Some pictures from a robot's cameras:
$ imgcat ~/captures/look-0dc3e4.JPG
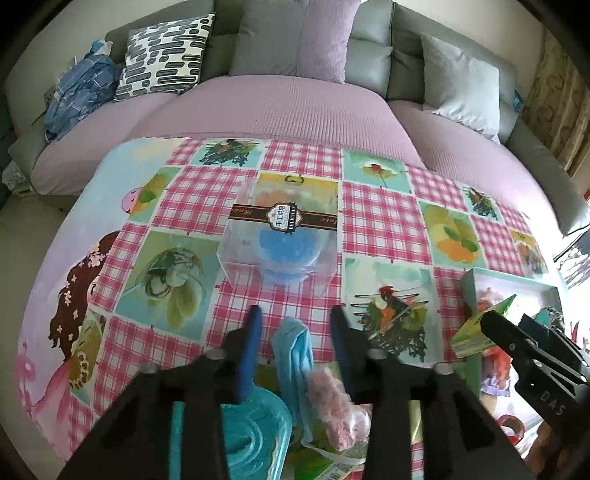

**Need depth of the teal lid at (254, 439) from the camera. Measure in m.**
0.085

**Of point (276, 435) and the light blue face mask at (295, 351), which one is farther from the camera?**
light blue face mask at (295, 351)

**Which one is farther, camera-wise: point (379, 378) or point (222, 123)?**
point (222, 123)

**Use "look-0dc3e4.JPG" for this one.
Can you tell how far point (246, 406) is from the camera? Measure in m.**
0.096

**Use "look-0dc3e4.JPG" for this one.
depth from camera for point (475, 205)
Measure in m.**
0.326

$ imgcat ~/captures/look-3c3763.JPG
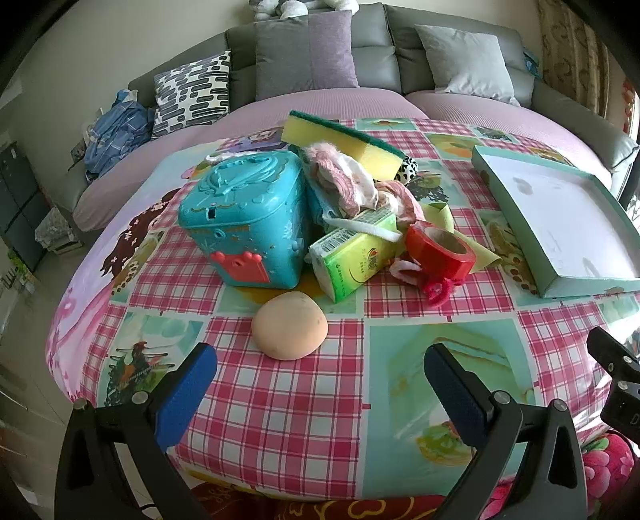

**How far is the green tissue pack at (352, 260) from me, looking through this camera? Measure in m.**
0.156

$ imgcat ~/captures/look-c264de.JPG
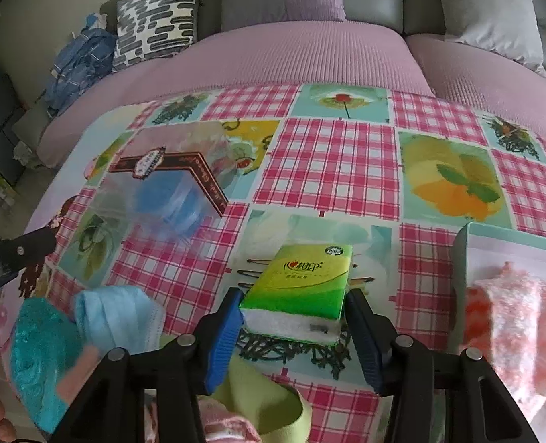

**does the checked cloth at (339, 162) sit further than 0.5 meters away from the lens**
No

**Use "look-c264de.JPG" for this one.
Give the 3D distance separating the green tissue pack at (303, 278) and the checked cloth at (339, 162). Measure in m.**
0.137

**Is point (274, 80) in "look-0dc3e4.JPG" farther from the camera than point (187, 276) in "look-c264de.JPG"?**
Yes

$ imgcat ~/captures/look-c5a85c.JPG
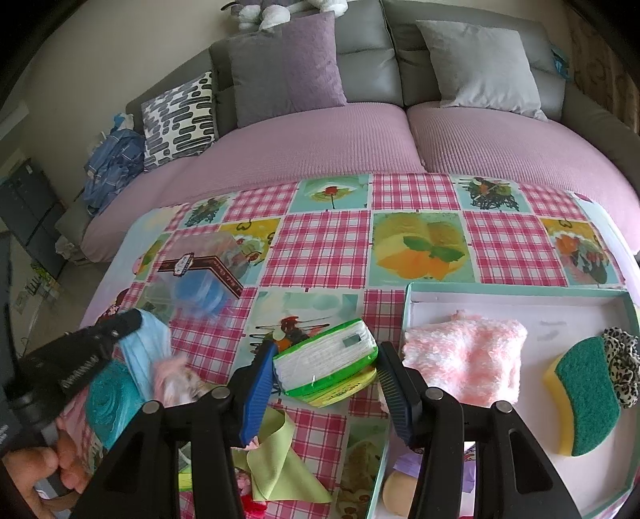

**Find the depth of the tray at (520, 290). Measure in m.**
0.171

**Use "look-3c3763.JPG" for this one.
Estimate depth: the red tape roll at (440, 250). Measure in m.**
0.141

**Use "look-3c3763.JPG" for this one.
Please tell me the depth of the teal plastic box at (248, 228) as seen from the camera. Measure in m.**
0.134

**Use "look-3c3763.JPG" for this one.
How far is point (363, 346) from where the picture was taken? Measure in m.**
0.152

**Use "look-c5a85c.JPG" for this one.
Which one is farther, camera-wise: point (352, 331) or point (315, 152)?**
point (315, 152)

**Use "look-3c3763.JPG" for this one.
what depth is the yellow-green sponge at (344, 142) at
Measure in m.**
0.158

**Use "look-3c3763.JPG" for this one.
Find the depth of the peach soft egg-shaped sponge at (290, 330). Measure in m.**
0.151

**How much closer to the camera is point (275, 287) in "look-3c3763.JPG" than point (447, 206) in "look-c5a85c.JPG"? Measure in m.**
0.098

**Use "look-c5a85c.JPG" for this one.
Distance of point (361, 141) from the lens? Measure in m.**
0.462

